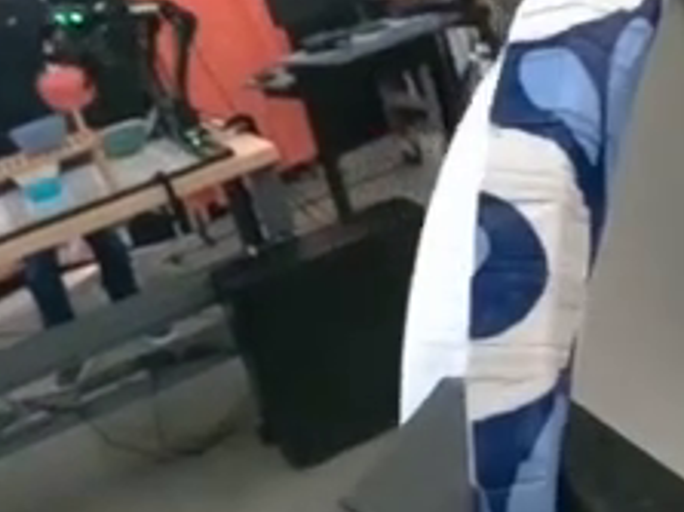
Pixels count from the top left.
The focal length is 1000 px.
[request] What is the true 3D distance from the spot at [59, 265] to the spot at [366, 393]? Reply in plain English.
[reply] The vector from the spot at [59, 265] to the spot at [366, 393] has a length of 1.02 m.
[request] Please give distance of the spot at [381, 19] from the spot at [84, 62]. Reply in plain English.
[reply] The distance of the spot at [381, 19] from the spot at [84, 62] is about 0.98 m.
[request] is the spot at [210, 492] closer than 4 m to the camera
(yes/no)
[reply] yes
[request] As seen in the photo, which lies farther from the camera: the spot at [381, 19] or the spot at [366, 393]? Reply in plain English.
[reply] Of the spot at [381, 19] and the spot at [366, 393], the one with the larger depth is the spot at [381, 19].
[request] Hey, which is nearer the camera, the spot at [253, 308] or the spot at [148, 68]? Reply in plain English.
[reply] Comparing the spot at [253, 308] and the spot at [148, 68], the smaller distance from the camera belongs to the spot at [253, 308].
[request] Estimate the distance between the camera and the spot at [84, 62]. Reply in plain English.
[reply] From the viewpoint of this photo, the spot at [84, 62] is 3.07 m away.
